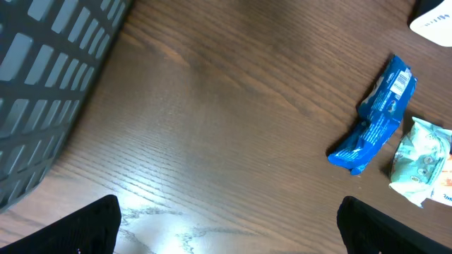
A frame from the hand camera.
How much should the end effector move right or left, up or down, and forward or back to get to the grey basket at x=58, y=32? 0.122 m left, 0.062 m up, 0.107 m forward
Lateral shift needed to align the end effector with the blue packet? 0.204 m right
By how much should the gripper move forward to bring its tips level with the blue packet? 0.208 m
